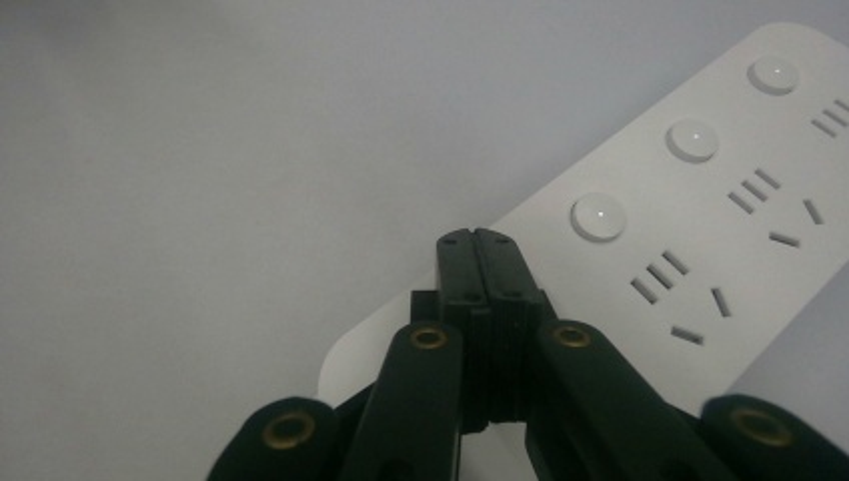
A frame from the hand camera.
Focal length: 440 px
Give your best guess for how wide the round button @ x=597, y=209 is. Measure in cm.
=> 1.3 centimeters
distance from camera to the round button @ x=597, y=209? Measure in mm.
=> 116 millimeters
